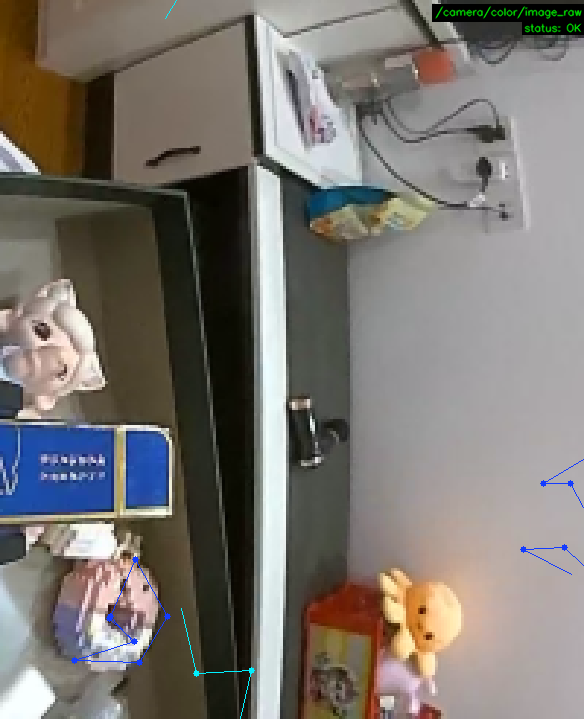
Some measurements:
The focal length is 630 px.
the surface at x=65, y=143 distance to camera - 1.186 m
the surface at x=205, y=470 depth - 0.267 m
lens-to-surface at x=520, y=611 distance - 1.143 m
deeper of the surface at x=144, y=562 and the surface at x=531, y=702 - the surface at x=531, y=702
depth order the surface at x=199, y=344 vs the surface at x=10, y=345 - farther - the surface at x=199, y=344
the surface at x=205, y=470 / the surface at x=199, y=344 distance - 0.055 m
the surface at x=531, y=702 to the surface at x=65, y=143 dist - 1.501 m
